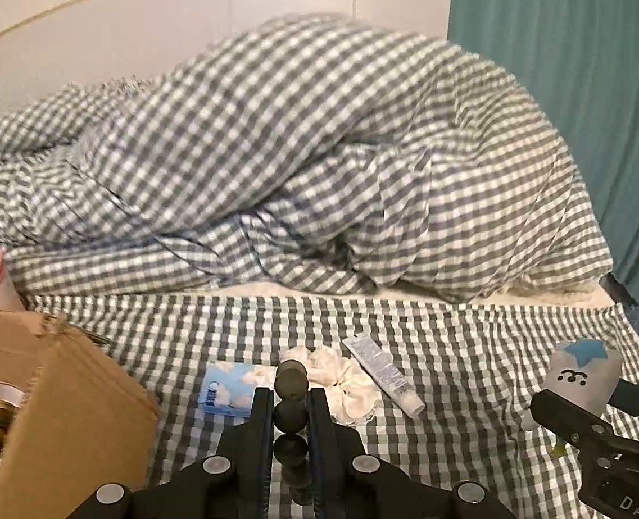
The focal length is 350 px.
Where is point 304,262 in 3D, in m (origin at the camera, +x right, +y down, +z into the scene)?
(-0.019, 0.003, 0.453)

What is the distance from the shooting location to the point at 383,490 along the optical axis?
6.2 cm

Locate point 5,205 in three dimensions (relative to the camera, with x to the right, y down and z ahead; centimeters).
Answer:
(-41.9, -9.6, 32.3)

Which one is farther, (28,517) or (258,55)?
(258,55)

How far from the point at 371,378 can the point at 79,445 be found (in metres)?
0.256

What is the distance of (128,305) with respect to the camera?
1.282 ft

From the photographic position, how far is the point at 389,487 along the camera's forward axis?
0.206ft

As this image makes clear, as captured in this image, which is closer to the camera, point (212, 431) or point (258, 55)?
point (212, 431)

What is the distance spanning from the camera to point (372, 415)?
297 millimetres

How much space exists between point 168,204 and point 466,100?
1.368 ft

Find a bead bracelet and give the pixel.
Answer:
(290, 415)

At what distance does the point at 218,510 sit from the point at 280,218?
366 mm

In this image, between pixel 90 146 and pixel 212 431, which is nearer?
pixel 212 431

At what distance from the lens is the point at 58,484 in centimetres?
11.4

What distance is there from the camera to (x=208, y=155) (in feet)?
1.130

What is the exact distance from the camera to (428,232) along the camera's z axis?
37.1cm

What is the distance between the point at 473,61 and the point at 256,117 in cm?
33.6

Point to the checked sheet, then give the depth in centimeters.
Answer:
(458,376), 34.3 centimeters

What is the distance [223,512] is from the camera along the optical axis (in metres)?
0.058
